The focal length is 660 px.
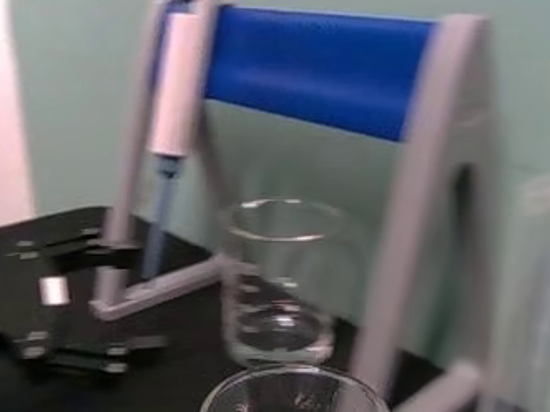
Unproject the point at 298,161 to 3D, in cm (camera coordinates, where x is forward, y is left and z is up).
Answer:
(59.4, -2.1, 3.9)

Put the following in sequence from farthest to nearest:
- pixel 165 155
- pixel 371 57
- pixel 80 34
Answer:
pixel 80 34
pixel 165 155
pixel 371 57

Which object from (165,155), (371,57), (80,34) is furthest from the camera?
(80,34)

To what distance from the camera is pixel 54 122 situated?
3.129 ft

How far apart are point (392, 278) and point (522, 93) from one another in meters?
0.158

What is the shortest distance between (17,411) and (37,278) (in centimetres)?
14.7

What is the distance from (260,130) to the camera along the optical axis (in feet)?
2.035

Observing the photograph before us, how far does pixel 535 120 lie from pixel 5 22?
824mm

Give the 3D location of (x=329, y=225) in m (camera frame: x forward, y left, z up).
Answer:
(0.518, -0.043, -0.016)

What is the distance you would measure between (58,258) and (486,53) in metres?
0.267

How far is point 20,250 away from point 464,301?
29.6cm

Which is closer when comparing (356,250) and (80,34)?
(356,250)

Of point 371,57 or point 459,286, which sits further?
point 459,286

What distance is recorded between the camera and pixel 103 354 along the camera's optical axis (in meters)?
0.334

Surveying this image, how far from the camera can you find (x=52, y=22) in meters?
0.884

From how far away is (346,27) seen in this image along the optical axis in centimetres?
40.7

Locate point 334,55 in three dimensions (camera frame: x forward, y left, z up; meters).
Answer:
(0.411, -0.037, 0.092)

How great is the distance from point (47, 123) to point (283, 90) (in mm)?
633

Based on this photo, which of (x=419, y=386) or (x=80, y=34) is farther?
(x=80, y=34)

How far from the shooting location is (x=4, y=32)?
0.982 m

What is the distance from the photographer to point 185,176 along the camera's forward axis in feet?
2.381

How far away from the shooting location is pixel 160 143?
0.485 meters

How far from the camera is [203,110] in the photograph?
572mm
